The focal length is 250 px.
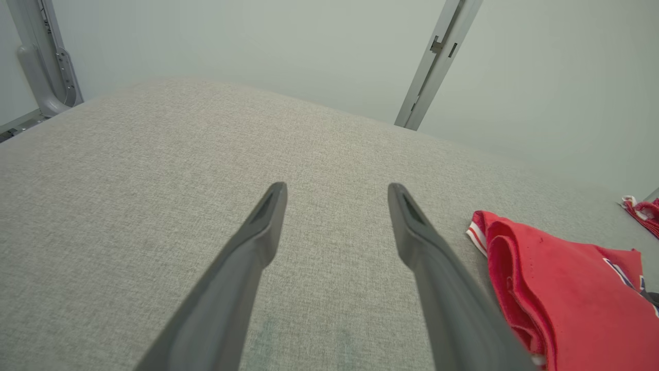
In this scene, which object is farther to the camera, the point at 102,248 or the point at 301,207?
the point at 301,207

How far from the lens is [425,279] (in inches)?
2.74

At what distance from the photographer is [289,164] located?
0.270 meters

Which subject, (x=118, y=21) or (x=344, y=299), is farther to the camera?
(x=118, y=21)

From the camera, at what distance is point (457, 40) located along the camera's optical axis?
2.022 ft

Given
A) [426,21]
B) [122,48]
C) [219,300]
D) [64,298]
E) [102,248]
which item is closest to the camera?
[219,300]

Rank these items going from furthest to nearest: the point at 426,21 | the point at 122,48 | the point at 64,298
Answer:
the point at 122,48, the point at 426,21, the point at 64,298

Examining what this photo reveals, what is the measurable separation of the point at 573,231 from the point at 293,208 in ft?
1.141

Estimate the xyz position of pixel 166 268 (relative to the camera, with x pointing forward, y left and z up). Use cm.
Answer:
(16.3, 10.9, -6.1)

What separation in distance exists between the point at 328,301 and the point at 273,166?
0.143 metres

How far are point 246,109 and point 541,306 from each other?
1.220 ft

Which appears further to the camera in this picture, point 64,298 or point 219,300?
point 64,298

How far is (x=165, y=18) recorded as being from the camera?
1.995 feet

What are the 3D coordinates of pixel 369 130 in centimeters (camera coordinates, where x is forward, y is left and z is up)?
(39.2, -6.2, 7.3)

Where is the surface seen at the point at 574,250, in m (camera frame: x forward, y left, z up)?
(0.215, -0.219, -0.066)

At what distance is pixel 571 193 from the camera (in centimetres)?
39.6

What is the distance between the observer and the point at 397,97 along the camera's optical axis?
70.4 cm

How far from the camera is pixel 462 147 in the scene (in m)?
0.445

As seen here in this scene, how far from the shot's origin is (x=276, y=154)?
0.908 feet

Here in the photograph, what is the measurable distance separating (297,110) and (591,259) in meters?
0.378

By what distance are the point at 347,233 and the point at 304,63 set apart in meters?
0.572

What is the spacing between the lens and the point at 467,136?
2.495 ft

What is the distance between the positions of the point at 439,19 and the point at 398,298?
65.5 cm
